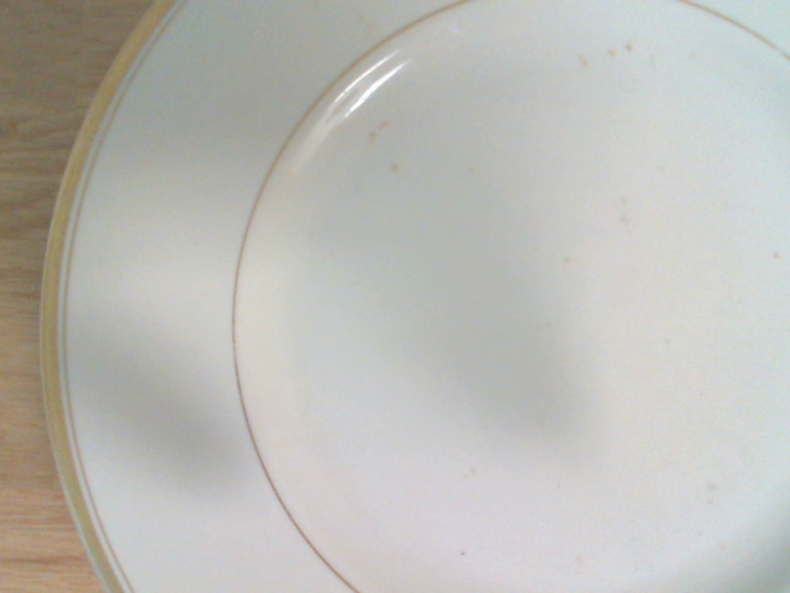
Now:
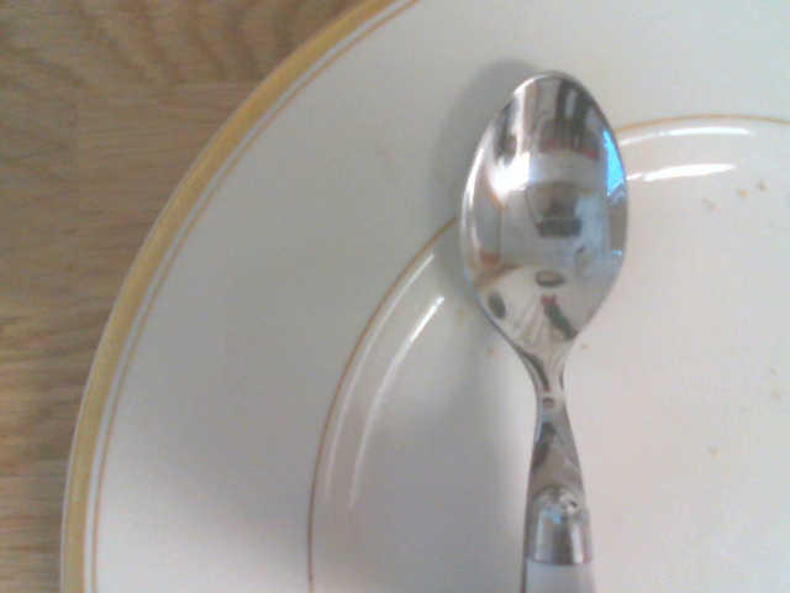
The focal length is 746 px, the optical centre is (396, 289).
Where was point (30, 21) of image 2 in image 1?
out of view
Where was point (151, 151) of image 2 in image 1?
out of view
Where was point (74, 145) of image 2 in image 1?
out of view
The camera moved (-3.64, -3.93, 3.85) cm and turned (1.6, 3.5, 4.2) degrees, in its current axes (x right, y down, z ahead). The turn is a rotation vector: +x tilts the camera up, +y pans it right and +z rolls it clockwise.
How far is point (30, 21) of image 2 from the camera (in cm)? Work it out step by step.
In image 1: out of view, so can't triangulate
Estimated depth ≈ 15.6 cm
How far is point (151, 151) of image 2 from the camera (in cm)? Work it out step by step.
In image 1: out of view, so can't triangulate
Estimated depth ≈ 15.5 cm
